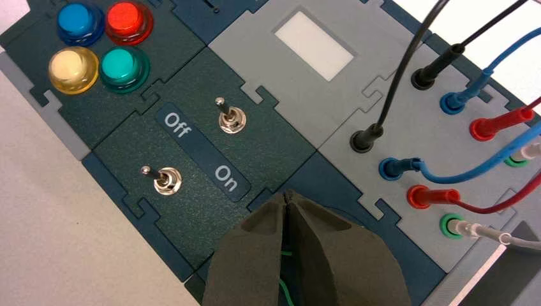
The red plug seen at (434, 196) or the metal toggle switch seen at (167, 180): which one is farther away from the camera? Tell me briefly.
The metal toggle switch is the farther one.
Give the depth of pixel (86, 85) relative to the camera. Tell me briefly.
Maybe 174 mm.
quick q: pixel (418, 268) farther from cam than pixel (138, 106)?
No.
How far does pixel (458, 50) lie from the point of view of this shot? Tell me briefly.
Depth: 137 mm.
Need depth of pixel (157, 82) from the camera. Tell me briefly.
Estimated at 174 mm.
How long would a straight line from the red plug seen at (434, 196) to the metal toggle switch seen at (167, 180) be? Tell me briefly.
About 144 mm, straight-line.
At what distance from the camera does pixel (237, 98) appear? Tell me briefly.
The depth is 170 mm.
